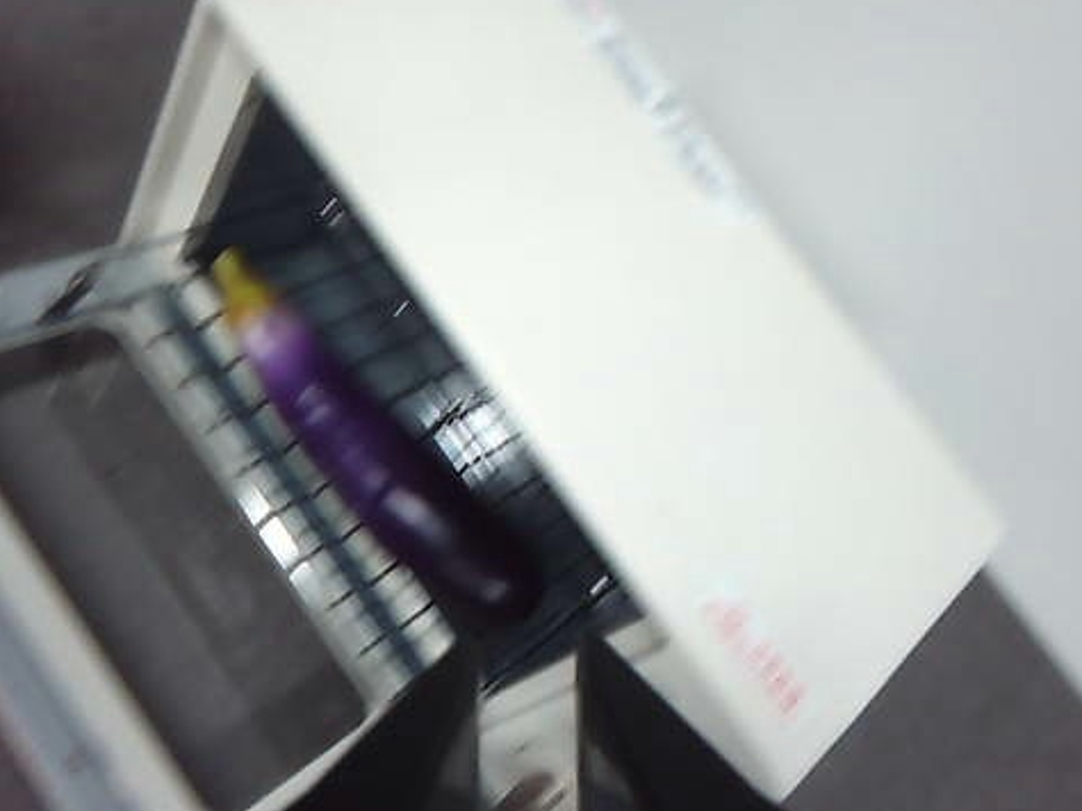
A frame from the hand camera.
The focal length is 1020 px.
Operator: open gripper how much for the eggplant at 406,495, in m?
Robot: 0.036 m
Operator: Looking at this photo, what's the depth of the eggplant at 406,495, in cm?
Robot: 42.5 cm
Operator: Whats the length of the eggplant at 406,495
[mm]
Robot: 196 mm
